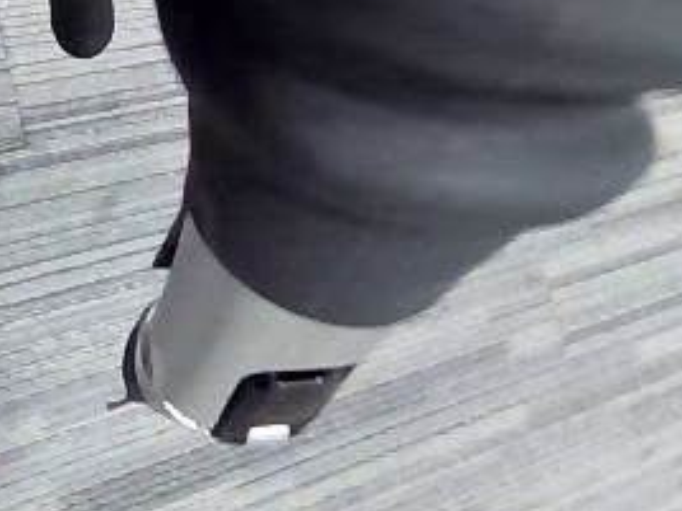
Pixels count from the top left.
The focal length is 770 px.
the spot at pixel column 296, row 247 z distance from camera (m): 0.087
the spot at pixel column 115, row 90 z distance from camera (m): 0.596
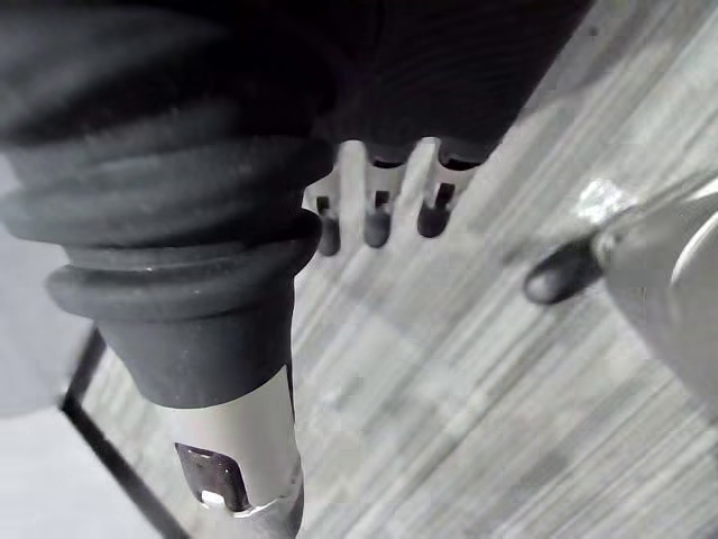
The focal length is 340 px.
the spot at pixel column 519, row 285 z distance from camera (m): 0.515
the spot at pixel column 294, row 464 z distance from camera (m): 0.087
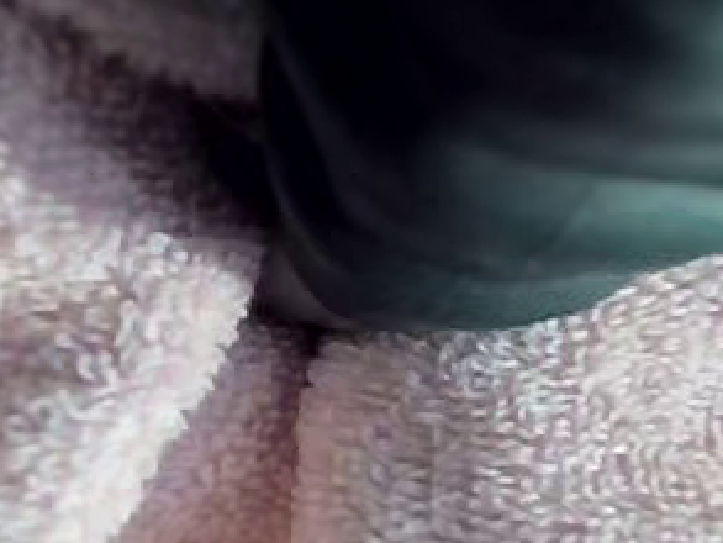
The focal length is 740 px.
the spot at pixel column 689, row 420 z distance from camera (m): 0.076
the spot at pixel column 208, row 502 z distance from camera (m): 0.076
